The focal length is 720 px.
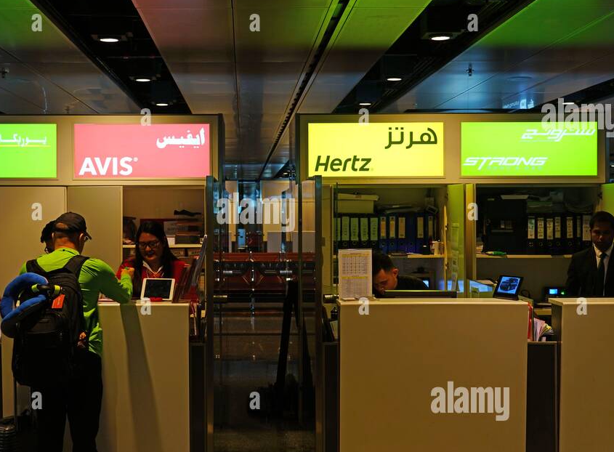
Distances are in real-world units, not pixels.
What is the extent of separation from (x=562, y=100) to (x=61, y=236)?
10.2 m

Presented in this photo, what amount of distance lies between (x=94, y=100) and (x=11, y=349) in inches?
290

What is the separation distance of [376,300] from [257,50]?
4129 millimetres

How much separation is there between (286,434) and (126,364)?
1.91 meters

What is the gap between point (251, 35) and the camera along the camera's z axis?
22.7ft

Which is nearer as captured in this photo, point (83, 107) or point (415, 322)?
point (415, 322)

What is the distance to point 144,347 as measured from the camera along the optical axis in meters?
4.00

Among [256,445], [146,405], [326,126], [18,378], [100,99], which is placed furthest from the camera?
[100,99]

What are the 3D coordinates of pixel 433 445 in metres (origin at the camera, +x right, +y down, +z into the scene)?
(0.72, 1.25, 4.10)

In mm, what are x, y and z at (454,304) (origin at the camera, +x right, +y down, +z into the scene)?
(829, 446, 4098)

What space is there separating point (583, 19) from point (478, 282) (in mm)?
2660

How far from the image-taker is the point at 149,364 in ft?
13.1

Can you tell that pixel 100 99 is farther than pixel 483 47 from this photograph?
Yes

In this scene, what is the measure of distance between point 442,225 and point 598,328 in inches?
94.9

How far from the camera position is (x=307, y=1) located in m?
5.86

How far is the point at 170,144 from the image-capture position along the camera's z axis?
19.9ft

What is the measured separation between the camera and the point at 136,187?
21.4 ft

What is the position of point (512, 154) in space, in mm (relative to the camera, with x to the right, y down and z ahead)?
(1731, -602, 6212)

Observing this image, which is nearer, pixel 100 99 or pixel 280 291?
pixel 100 99

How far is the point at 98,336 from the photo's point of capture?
376 cm

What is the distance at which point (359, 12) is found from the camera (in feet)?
20.7

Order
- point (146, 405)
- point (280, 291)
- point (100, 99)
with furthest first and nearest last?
point (280, 291), point (100, 99), point (146, 405)

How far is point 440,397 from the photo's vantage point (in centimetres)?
410
